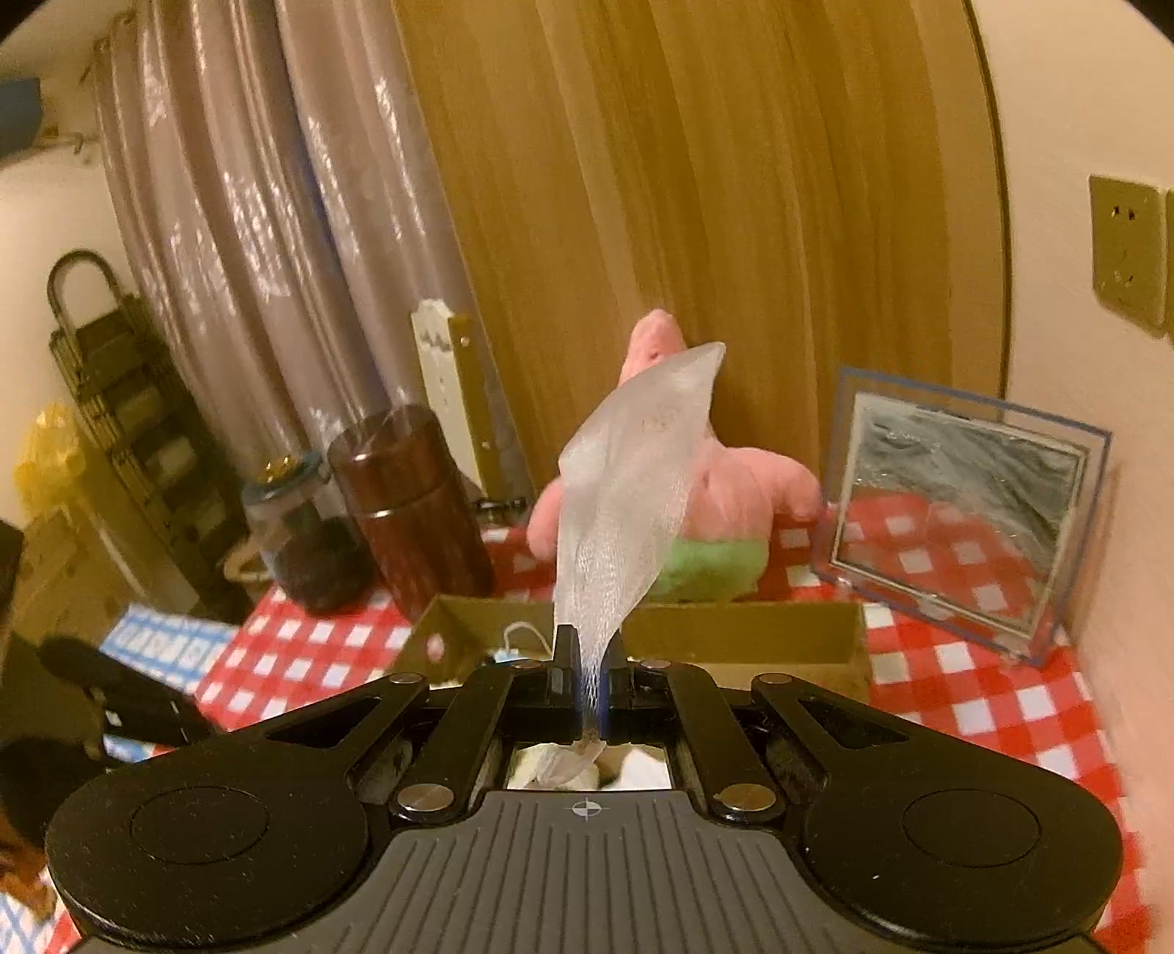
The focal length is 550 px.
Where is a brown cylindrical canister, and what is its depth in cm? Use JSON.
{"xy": [393, 465], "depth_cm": 44.3}
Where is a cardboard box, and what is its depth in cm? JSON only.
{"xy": [739, 641], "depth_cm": 37.9}
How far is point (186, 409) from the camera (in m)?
1.82
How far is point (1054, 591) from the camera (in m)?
0.27
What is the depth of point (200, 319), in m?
1.56
